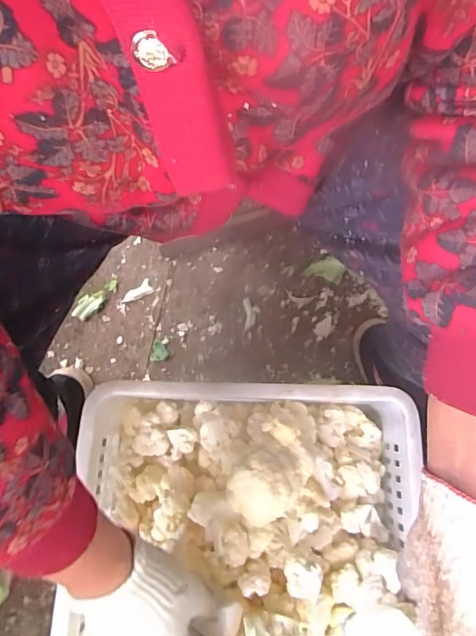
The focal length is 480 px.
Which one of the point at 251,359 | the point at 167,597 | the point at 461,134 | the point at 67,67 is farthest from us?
the point at 251,359

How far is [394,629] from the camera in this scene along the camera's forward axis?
260 millimetres

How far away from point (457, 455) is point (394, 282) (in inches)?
5.99

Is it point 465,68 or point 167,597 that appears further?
point 167,597

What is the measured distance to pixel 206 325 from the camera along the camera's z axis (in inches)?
31.74

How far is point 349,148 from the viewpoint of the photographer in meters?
0.358

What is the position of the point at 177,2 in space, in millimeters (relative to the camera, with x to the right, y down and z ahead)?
(-19, -102, 147)

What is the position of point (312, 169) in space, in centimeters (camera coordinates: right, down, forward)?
(5.7, -11.4, 35.3)

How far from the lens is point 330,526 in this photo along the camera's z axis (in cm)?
53.6

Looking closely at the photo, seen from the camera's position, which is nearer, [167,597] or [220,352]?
[167,597]

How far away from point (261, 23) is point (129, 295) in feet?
2.256

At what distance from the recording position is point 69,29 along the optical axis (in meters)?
0.171

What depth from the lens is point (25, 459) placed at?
29.3 centimetres

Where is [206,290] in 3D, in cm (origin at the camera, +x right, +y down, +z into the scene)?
(-5.3, -4.9, 81.9)

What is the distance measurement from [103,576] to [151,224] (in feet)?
0.842

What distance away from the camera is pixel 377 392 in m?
0.507

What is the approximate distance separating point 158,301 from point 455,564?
649 mm

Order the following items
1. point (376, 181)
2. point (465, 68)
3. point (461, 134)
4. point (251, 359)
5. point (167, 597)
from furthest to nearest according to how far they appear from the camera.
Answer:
point (251, 359) > point (167, 597) > point (376, 181) > point (461, 134) > point (465, 68)

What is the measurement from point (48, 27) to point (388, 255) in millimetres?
271

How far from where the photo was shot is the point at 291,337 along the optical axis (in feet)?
2.617

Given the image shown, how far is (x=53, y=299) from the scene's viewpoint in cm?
40.1

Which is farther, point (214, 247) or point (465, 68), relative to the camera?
point (214, 247)

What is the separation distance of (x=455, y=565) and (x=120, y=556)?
24.3cm
